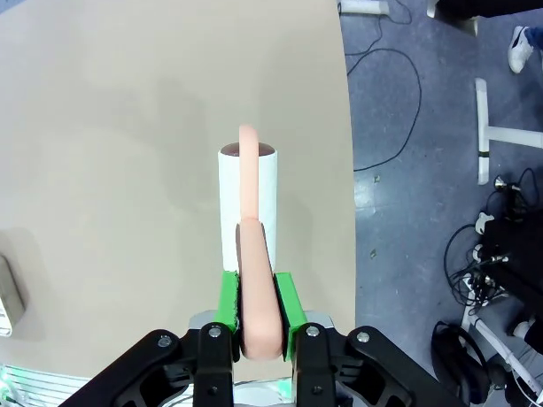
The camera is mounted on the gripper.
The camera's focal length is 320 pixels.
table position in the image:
<117, 120>
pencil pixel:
Not in frame.
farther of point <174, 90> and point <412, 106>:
point <412, 106>
